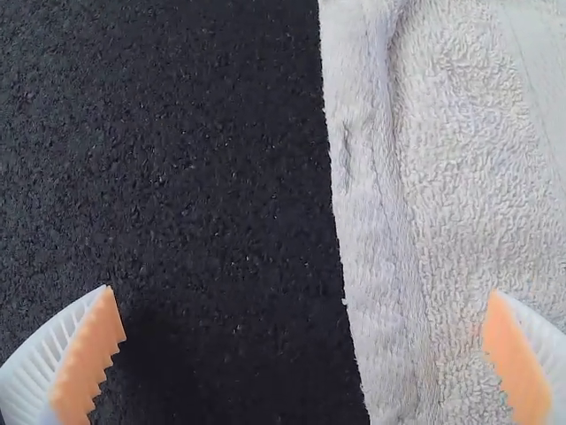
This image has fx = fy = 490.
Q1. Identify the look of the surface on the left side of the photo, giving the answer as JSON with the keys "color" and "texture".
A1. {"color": "black", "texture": "rough and grainy"}

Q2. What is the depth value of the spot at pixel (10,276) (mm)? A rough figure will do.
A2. Somewhere near 110 millimeters.

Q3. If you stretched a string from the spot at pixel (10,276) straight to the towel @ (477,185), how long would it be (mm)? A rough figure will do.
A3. 128 millimeters

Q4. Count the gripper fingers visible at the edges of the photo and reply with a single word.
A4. Two

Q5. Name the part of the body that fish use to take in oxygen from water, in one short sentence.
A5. Most fish use their gills to take in oxygen from water.

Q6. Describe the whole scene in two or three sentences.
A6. A white, fluffy terry cloth with a thick hemmed edge covers the right side of the view, next to a dark, rough-textured surface on the left. Two ribbed white gripper fingers with orange inner faces reach in from the lower corners, with nothing held between them.

